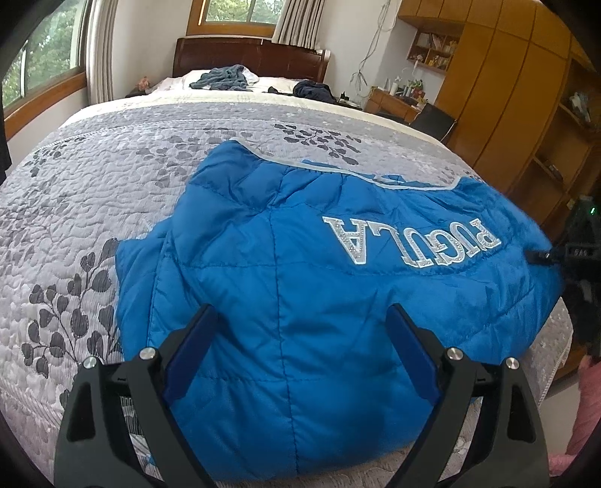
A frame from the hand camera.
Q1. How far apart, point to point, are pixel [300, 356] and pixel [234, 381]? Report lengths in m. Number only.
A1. 0.038

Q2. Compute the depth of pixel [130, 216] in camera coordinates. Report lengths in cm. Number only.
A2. 19.1

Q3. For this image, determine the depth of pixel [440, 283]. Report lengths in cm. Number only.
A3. 15.7

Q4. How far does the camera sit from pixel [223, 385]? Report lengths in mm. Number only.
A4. 98

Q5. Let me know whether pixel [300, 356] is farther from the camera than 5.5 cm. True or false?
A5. True.

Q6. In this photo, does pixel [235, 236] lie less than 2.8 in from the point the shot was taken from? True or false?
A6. False.

